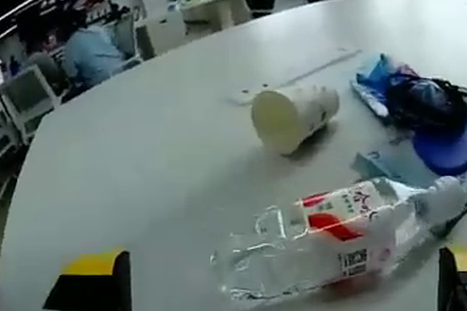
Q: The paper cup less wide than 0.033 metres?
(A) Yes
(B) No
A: (B)
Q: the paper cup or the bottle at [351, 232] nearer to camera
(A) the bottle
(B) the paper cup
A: (A)
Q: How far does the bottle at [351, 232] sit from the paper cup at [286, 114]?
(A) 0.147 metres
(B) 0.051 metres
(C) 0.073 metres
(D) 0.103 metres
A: (A)
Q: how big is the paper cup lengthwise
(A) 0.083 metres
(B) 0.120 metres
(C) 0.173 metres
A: (A)
